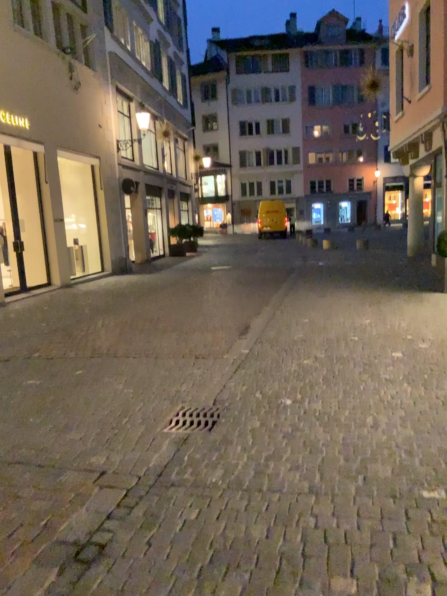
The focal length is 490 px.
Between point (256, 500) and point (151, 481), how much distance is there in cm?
62

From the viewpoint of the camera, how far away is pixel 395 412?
3391 mm

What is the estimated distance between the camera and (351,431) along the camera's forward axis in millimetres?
3146

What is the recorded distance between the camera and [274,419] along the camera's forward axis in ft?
11.3

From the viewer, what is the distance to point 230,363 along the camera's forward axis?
4910 mm

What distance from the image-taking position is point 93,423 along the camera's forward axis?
11.6ft

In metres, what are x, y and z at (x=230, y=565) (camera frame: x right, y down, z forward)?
(0.03, 1.10, 1.98)

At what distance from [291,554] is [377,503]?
0.55 m

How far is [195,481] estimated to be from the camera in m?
2.67

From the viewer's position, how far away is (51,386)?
173 inches

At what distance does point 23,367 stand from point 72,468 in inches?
93.9

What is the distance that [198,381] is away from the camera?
442 centimetres

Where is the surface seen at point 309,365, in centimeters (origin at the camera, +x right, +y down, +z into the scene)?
(82, 69, 462)

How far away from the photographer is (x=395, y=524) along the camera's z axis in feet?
7.11

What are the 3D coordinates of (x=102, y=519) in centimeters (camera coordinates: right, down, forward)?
(-58, 110, 238)

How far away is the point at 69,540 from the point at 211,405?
1717 millimetres

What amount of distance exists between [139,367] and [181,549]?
2871mm
